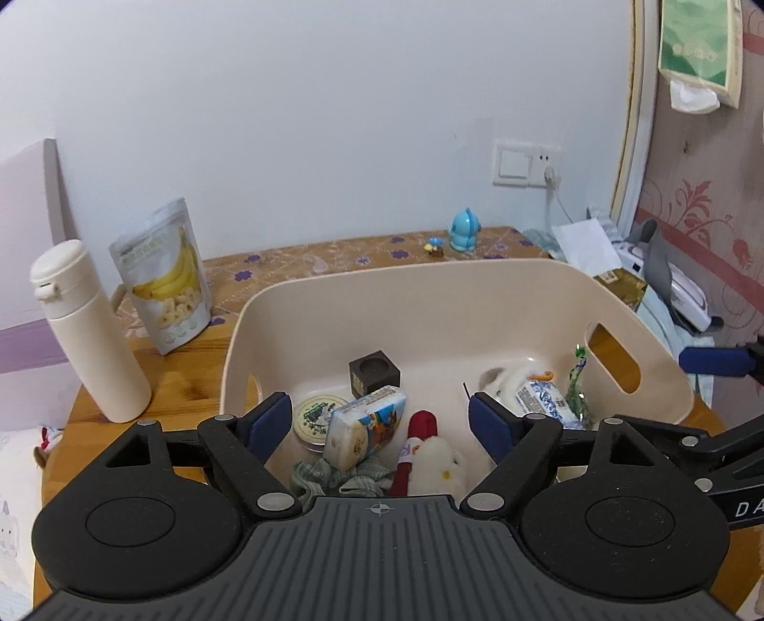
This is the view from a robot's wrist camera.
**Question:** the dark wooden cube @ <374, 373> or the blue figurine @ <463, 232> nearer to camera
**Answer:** dark wooden cube

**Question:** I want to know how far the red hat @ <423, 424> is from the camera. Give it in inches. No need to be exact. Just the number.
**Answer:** 11

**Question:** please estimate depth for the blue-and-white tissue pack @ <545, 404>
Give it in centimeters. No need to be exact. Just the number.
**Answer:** 24

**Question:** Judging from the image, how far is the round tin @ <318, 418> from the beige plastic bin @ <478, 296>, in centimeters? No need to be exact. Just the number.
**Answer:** 18

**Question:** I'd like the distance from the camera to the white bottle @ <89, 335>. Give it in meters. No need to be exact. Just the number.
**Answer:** 0.23

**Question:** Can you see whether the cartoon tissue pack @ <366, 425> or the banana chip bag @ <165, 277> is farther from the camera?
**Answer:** banana chip bag

